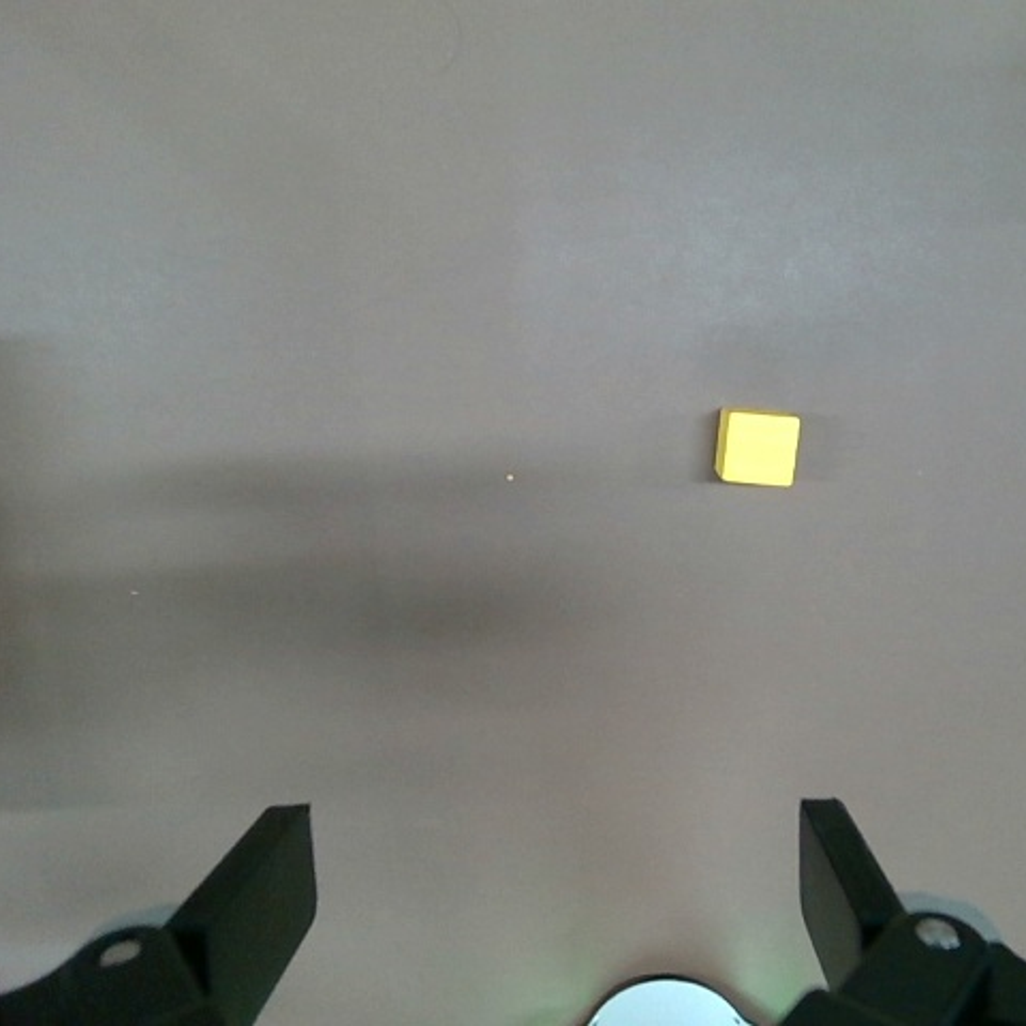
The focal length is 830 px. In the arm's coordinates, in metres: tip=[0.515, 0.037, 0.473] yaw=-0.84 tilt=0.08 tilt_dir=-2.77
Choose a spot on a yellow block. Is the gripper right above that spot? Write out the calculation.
Yellow block: at (757, 439)
Spot straight below the gripper: (609, 475)
Error right in the picture: about 0.105 m
Error up in the picture: about 0.032 m
Picture right, in the arm's axes = (cos(yaw), sin(yaw)) = (cos(-0.84), sin(-0.84)) = (0.667, -0.745)
Picture up, in the arm's axes = (-sin(yaw), cos(yaw)) = (0.745, 0.667)
Move = error right * picture right + error up * picture up = 0.105 * (0.667, -0.745) + 0.032 * (0.745, 0.667) = (0.094, -0.057) m
New position = tip + move = (0.515, 0.037) + (0.094, -0.057) = (0.609, -0.020) m
Length of the move = sqrt(0.094^2 + (-0.057)^2) = 0.110 m
Lined up (within 0.02 m)? 0.110 >= 0.02, so no
